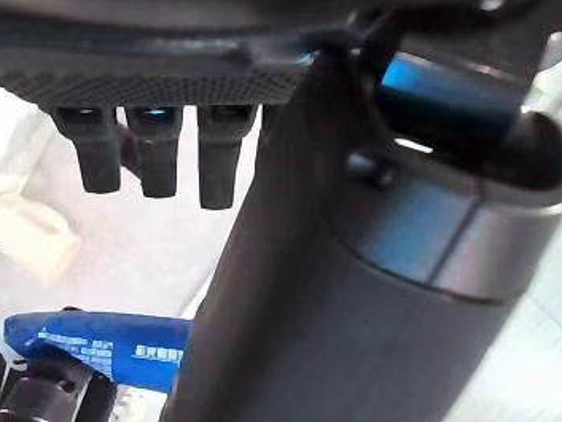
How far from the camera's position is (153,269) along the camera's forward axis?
2.308ft

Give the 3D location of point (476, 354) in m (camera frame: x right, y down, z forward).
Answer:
(0.020, 0.015, 0.055)

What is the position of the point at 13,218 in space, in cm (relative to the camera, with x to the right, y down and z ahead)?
(-36.2, 1.1, 59.7)

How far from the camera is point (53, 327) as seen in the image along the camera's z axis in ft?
0.64

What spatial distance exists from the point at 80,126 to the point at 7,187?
621 mm

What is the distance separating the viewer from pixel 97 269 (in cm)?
70.5

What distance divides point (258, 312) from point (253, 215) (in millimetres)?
12

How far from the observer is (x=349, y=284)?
0.166 ft

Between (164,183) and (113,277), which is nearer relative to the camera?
(164,183)

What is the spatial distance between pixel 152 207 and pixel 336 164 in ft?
2.18

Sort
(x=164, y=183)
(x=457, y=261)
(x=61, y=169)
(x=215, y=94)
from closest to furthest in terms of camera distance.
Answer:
1. (x=457, y=261)
2. (x=215, y=94)
3. (x=164, y=183)
4. (x=61, y=169)

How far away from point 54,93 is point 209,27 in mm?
40

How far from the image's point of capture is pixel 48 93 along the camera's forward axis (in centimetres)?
7.6

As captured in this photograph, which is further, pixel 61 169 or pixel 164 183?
pixel 61 169

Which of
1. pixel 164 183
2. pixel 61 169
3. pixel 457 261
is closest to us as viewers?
pixel 457 261

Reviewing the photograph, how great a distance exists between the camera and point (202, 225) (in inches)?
27.08

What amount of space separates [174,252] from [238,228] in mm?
651

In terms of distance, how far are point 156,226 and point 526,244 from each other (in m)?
0.67

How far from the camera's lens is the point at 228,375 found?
6.4 centimetres

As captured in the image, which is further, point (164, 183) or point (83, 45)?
point (164, 183)

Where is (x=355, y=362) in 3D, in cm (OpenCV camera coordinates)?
(0.8, 1.7, 5.5)

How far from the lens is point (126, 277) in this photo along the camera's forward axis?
70.6 cm

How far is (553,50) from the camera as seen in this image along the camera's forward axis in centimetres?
5.1
